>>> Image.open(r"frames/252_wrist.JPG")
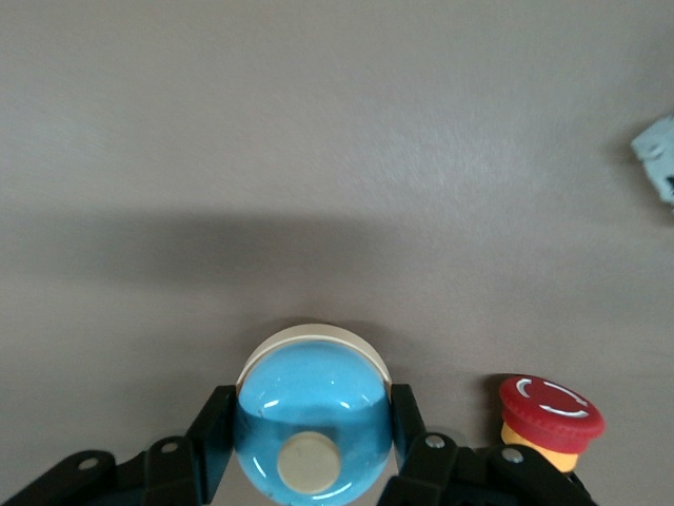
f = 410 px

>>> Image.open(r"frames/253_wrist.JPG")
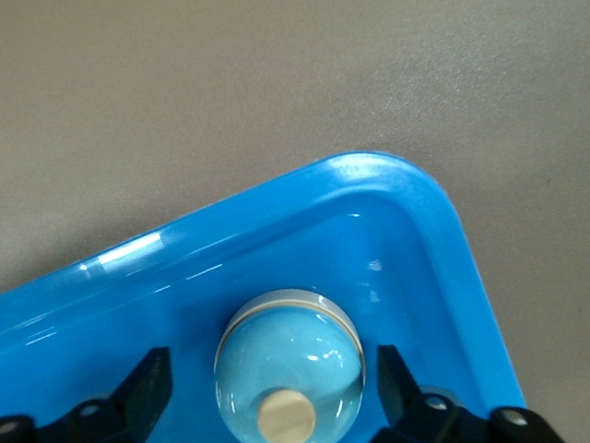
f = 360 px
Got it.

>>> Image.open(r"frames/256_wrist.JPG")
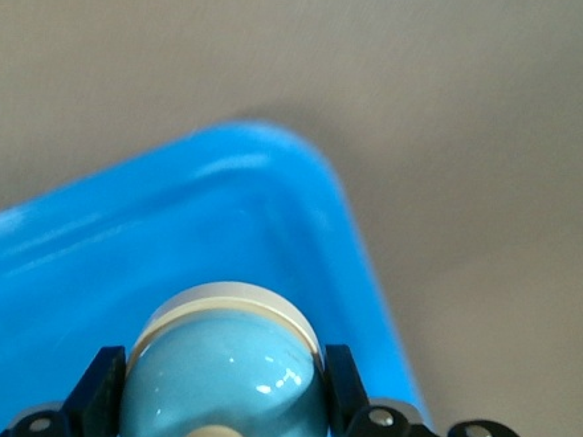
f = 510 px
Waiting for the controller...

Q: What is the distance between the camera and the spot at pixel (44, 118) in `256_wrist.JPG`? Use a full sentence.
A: The camera sees the spot at pixel (44, 118) in `256_wrist.JPG` at a depth of 18.4 cm.
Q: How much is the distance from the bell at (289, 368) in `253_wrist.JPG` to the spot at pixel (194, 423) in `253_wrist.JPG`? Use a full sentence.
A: The vector from the bell at (289, 368) in `253_wrist.JPG` to the spot at pixel (194, 423) in `253_wrist.JPG` has a length of 7.4 cm.
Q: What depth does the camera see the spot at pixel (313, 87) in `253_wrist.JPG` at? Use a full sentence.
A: Relative to the camera, the spot at pixel (313, 87) in `253_wrist.JPG` sits at a depth of 15.1 cm.
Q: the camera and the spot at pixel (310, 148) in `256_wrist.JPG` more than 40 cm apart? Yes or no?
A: no
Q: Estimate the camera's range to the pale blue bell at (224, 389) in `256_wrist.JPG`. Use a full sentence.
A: From where the picture was taken, the pale blue bell at (224, 389) in `256_wrist.JPG` is about 13.0 cm away.
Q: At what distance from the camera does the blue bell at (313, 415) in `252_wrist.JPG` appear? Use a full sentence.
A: The blue bell at (313, 415) in `252_wrist.JPG` is at a depth of 12.6 cm.
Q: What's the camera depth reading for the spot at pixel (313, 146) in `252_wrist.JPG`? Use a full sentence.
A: The distance from the camera to the spot at pixel (313, 146) in `252_wrist.JPG` is 17.1 cm.
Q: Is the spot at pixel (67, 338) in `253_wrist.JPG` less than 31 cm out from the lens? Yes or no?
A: yes
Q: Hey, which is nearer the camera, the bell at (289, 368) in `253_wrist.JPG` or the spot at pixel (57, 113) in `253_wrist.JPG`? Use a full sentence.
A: The bell at (289, 368) in `253_wrist.JPG` and the spot at pixel (57, 113) in `253_wrist.JPG` differ in depth, and the closer of them is the bell at (289, 368) in `253_wrist.JPG`.
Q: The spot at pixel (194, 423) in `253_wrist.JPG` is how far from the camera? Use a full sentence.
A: The spot at pixel (194, 423) in `253_wrist.JPG` is at a depth of 16.5 cm.
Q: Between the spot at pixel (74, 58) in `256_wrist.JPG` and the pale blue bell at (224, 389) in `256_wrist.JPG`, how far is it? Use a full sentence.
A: The segment joining the pale blue bell at (224, 389) in `256_wrist.JPG` and the spot at pixel (74, 58) in `256_wrist.JPG` has a length of 13.0 cm.
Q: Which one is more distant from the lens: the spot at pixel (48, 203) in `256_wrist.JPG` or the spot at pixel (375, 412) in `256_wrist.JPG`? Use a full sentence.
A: Looking at the spot at pixel (48, 203) in `256_wrist.JPG` and the spot at pixel (375, 412) in `256_wrist.JPG`, the one further back is the spot at pixel (48, 203) in `256_wrist.JPG`.
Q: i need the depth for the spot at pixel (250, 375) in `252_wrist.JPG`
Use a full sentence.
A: Seen from the camera, the spot at pixel (250, 375) in `252_wrist.JPG` lies at a depth of 14.0 cm.
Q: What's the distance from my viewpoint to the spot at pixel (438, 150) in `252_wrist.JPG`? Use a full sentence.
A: From where the picture was taken, the spot at pixel (438, 150) in `252_wrist.JPG` is about 17.0 cm away.
